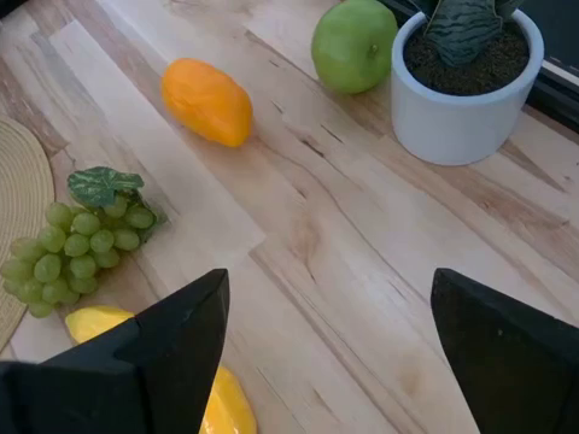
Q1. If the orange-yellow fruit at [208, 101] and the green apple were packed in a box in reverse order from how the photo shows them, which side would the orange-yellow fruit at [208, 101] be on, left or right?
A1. Right.

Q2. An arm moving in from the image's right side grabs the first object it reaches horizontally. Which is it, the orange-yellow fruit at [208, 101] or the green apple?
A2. The green apple.

